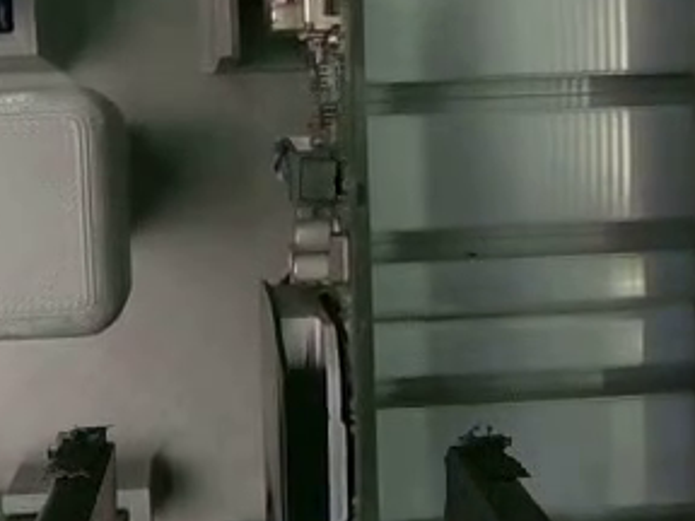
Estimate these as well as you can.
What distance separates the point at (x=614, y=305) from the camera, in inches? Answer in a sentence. I'd estimate 10.6 in.
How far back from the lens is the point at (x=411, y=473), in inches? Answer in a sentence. The depth is 10.6 in.
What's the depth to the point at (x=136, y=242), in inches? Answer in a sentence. I'd say 9.6 in.
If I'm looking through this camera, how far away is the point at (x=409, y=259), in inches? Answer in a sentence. The depth is 10.3 in.
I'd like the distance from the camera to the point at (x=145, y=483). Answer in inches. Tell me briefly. Depth: 9.1 in.
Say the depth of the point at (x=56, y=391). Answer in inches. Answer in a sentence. Its depth is about 9.7 in.
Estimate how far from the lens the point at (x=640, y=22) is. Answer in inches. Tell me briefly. Somewhere near 10.2 in.
